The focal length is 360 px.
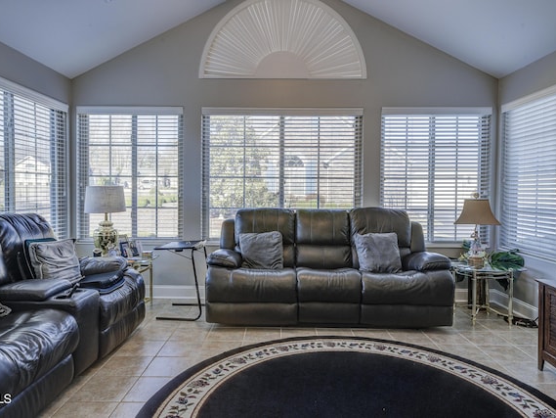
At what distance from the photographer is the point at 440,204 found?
4.44 meters

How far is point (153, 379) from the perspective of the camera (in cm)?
244

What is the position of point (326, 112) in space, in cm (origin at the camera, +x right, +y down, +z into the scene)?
(59, -117, 435)

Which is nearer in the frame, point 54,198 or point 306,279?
point 306,279

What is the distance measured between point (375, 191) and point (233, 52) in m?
2.40

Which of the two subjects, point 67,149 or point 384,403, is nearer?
point 384,403

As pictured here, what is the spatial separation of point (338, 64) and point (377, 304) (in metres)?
2.81

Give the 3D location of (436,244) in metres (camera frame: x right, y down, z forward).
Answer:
(1.94, 0.43, 4.43)

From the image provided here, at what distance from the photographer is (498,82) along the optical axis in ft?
14.2

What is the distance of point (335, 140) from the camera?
4414 mm

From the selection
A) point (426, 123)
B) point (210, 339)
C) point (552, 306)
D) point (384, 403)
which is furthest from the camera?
point (426, 123)

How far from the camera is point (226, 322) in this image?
11.0ft

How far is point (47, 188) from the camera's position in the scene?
399cm

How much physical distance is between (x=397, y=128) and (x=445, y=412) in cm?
318

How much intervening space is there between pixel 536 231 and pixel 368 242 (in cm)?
171

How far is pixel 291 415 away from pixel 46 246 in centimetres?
218

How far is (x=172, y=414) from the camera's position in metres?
2.04

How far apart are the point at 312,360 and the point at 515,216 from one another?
292 cm

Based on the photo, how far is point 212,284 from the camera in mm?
3349

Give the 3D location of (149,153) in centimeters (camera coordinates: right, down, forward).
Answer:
(-156, -68, 435)

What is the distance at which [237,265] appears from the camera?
139 inches

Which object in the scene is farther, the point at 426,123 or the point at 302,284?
the point at 426,123

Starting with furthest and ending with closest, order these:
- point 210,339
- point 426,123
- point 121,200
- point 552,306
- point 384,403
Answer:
1. point 426,123
2. point 121,200
3. point 210,339
4. point 552,306
5. point 384,403
